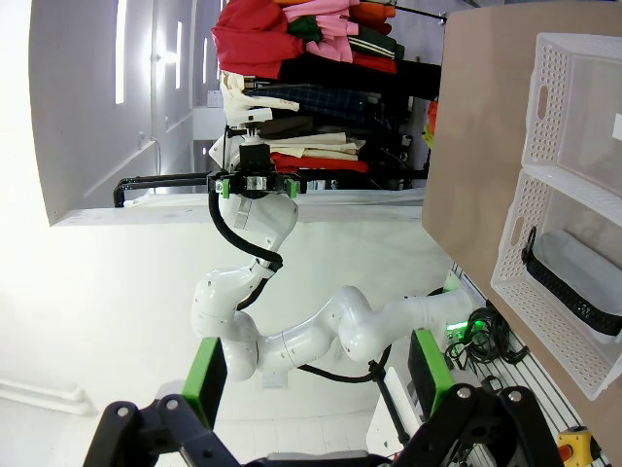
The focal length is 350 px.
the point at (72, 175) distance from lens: 1.97 m
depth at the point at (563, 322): 0.44 m
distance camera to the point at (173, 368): 2.22 m
